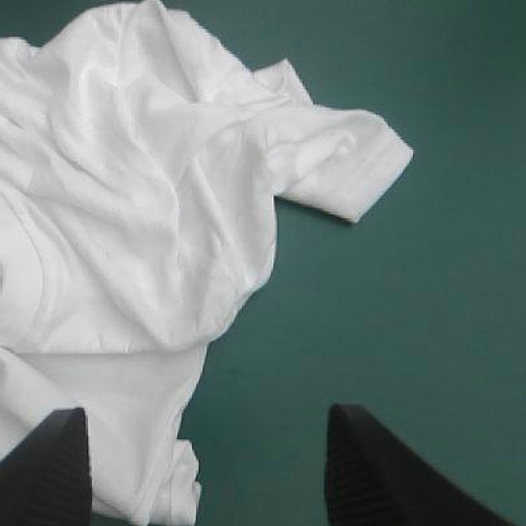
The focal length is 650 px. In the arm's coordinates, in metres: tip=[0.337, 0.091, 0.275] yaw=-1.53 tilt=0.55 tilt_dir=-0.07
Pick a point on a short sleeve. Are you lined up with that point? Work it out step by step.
Short sleeve: pixel (341, 161)
Where the gripper would land: (169, 424)
Gap right in the image ≈ 0.084 m
Gap up in the image ≈ 0.133 m
Image right, in the arm's axes = (cos(yaw), sin(yaw)) = (cos(-1.53), sin(-1.53)) = (0.041, -0.999)
Image up, in the arm's axes = (-sin(yaw), cos(yaw)) = (0.999, 0.041)
Move = gap right * image right + gap up * image up = 0.084 * (0.041, -0.999) + 0.133 * (0.999, 0.041) = (0.136, -0.078) m
Goal = tip + move = (0.337, 0.091) + (0.136, -0.078) = (0.473, 0.013) m
Distance to move = sqrt(0.136^2 + (-0.078)^2) = 0.157 m
Lined up (within 0.02 m)? 0.157 >= 0.02, so no
